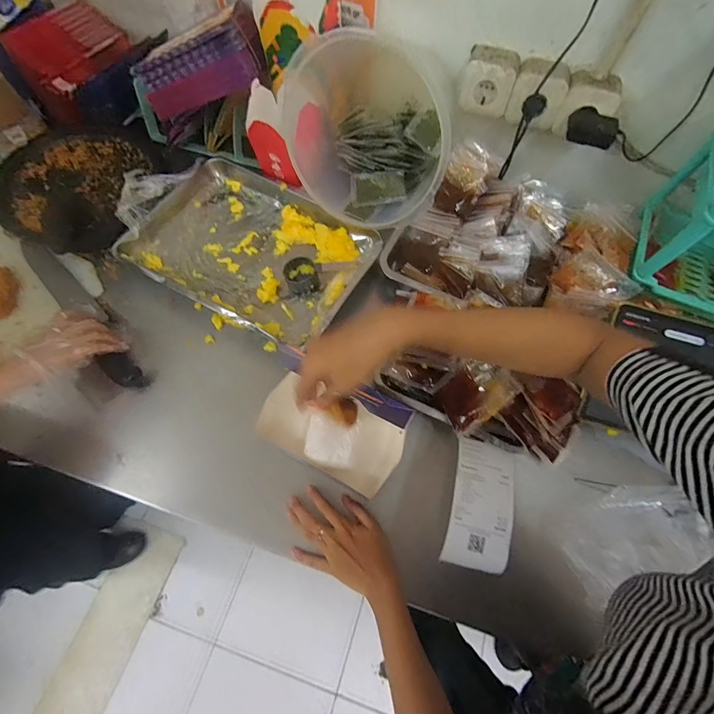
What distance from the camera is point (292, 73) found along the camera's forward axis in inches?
19.81

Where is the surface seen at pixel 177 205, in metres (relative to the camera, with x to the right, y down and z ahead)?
(-0.333, -0.283, 0.671)

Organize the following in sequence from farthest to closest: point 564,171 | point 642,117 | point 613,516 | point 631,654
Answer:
1. point 564,171
2. point 642,117
3. point 613,516
4. point 631,654

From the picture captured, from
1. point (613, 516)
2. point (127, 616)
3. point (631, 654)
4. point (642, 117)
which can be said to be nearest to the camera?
point (631, 654)

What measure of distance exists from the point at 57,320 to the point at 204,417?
0.252 m

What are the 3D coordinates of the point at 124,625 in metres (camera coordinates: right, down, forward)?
(-0.738, 0.854, 1.184)

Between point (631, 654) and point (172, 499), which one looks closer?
point (631, 654)

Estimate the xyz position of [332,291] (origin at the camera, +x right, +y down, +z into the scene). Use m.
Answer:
(-0.041, -0.110, 0.597)

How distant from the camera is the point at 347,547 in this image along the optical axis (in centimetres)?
45.1

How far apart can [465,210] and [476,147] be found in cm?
10.9

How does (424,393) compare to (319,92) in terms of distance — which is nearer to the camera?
(424,393)

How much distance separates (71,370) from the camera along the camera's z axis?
0.506 metres

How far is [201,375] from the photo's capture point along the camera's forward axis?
1.879 ft

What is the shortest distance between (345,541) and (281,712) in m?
1.116

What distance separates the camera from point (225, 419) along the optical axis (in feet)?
1.829

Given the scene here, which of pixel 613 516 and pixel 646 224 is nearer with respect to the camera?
pixel 613 516

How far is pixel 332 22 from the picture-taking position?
0.587 m

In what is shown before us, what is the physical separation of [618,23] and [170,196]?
0.756 meters

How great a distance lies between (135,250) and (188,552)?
1058mm

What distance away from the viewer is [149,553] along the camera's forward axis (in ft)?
4.063

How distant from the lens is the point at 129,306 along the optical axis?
24.46 inches

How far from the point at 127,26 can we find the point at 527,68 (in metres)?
0.771

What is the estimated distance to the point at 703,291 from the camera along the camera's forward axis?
24.55 inches
